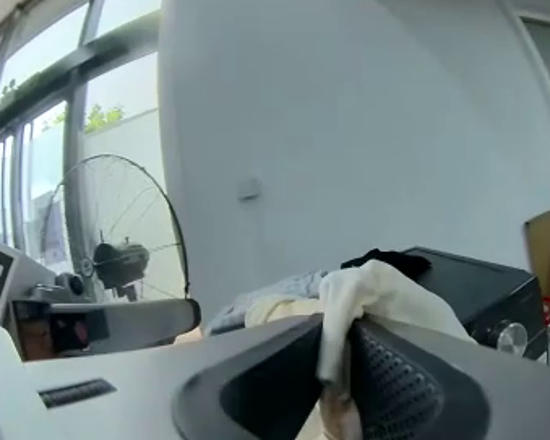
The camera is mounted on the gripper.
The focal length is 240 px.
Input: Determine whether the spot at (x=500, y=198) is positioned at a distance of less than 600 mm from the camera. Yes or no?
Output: no
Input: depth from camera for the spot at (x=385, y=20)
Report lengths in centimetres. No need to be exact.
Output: 96 cm
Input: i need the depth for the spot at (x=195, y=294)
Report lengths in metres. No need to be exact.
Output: 1.08 m
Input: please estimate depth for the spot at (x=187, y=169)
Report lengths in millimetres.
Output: 1092 mm
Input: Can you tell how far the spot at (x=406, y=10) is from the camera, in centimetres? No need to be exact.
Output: 94 cm
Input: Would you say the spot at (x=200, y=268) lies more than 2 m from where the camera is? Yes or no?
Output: no
